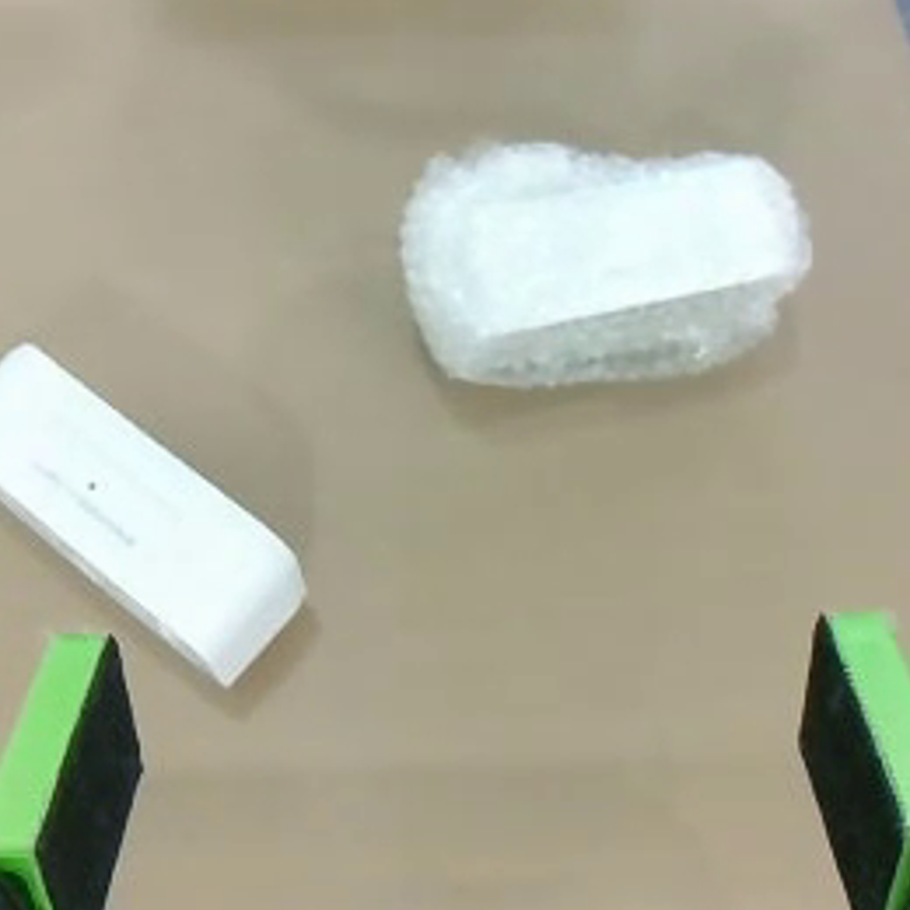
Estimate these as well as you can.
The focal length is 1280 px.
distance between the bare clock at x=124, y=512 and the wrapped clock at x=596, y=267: 18.9 cm
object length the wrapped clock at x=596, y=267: 15.5 cm
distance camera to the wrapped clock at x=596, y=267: 46.3 cm
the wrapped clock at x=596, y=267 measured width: 9.1 cm
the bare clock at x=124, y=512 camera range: 41.7 cm
